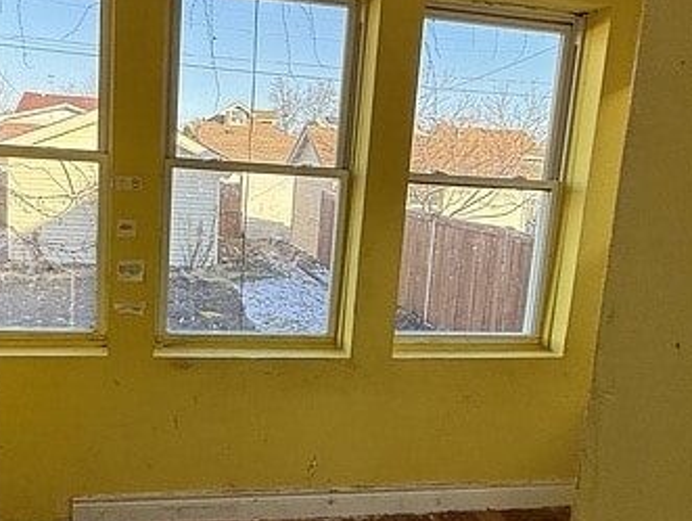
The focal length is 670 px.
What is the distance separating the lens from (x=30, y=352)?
7.33 ft

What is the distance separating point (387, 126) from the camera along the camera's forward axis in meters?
2.50

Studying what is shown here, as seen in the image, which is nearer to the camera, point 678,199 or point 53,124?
point 678,199

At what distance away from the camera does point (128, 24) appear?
215cm

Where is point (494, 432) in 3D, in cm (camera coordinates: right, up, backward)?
(60, -71, -285)

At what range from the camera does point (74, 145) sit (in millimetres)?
2260

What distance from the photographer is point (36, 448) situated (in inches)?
90.1

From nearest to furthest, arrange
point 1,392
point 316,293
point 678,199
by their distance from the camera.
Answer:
point 678,199
point 1,392
point 316,293

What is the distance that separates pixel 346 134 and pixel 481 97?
576 millimetres

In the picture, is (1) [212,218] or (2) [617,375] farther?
(1) [212,218]

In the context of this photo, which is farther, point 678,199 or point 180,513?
point 180,513

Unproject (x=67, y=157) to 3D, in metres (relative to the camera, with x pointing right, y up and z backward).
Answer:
(-0.97, 0.36, -2.24)

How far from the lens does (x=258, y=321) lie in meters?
2.60

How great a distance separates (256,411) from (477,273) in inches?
42.3

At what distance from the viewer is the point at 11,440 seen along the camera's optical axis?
2.26 meters

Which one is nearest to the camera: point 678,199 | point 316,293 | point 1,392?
point 678,199

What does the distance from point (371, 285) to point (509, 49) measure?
1.08 metres

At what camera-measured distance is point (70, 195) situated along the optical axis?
7.47 feet

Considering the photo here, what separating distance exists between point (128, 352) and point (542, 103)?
6.26 ft

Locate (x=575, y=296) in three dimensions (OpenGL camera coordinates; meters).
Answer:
(0.92, -0.15, -2.85)

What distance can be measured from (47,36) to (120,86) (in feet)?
1.02

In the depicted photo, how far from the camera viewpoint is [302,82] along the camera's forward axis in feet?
8.19

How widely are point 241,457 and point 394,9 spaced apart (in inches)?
68.5
